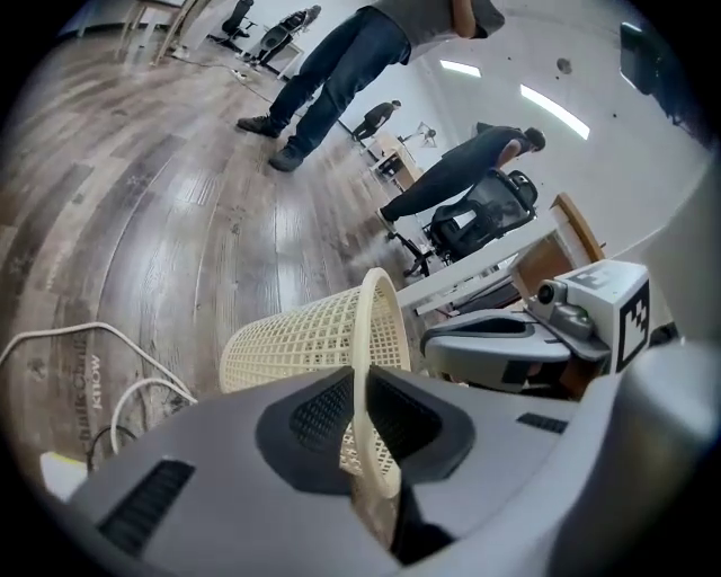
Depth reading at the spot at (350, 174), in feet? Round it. roughly 5 ft
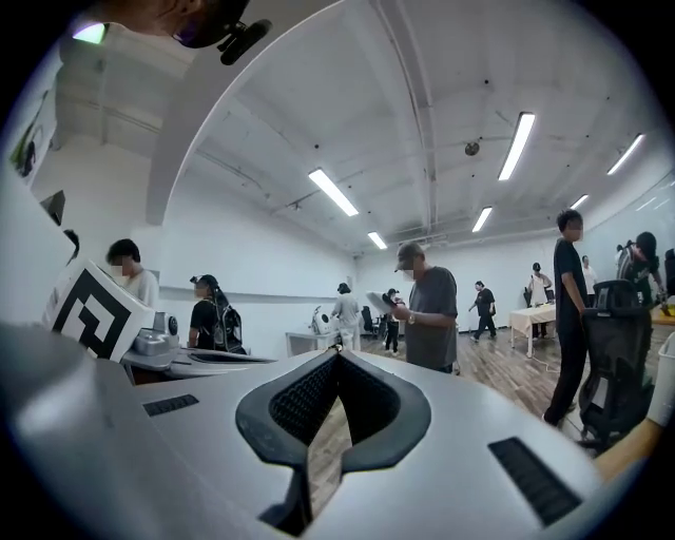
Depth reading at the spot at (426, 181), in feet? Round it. roughly 8 ft
